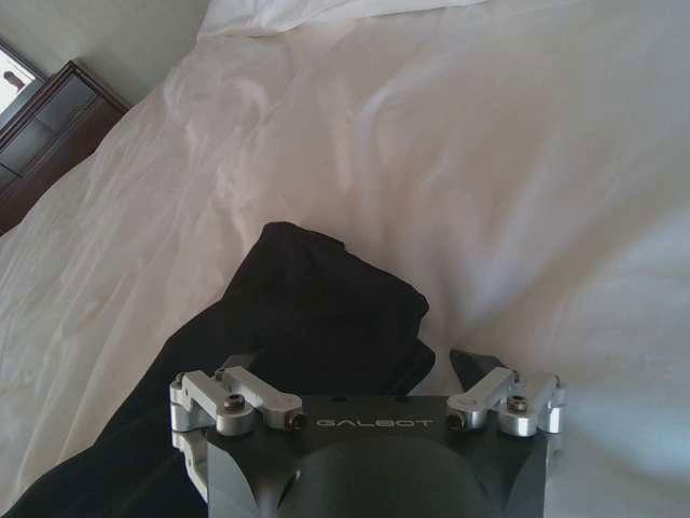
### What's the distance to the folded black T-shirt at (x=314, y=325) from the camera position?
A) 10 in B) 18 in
A) 10 in

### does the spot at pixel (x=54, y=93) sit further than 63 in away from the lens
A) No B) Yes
B) Yes

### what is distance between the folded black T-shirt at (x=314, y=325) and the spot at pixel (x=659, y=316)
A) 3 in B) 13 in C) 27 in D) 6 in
D) 6 in

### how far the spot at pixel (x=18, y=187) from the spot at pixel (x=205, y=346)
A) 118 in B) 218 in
A) 118 in

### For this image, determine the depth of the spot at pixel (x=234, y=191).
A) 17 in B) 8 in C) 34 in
A) 17 in

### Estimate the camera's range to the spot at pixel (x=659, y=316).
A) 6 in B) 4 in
A) 6 in

